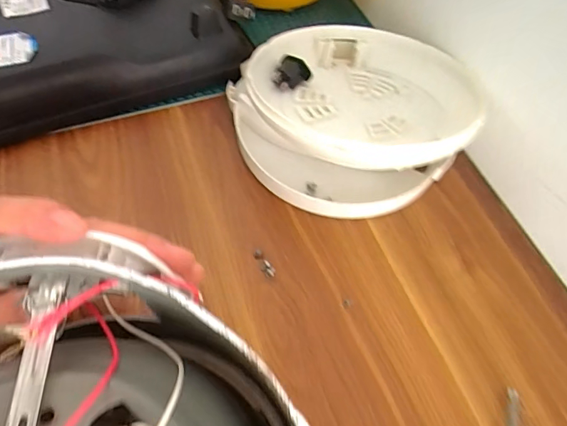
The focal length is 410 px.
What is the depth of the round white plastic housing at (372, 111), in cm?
38.3
